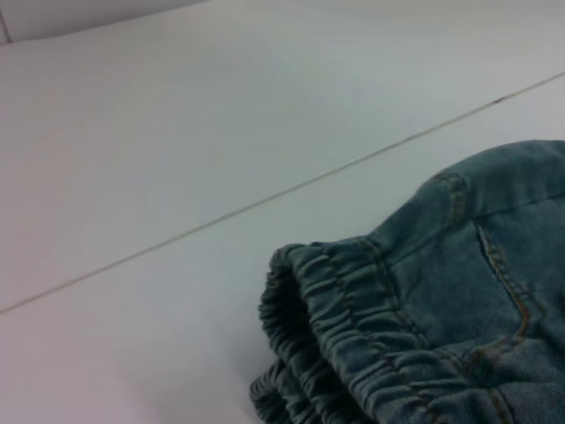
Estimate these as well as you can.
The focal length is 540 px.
Q1. Give the depth of point (96, 109) relative to the camera. I need it in cm. Roughly is fine.
A1. Approx. 55 cm

Q2. Give the depth of point (34, 26) relative to the camera. I need it in cm. Roughly is fine.
A2. Approx. 77 cm

Q3. Give the depth of point (85, 348) relative to the camera. I need it in cm. Roughly is fine.
A3. Approx. 28 cm

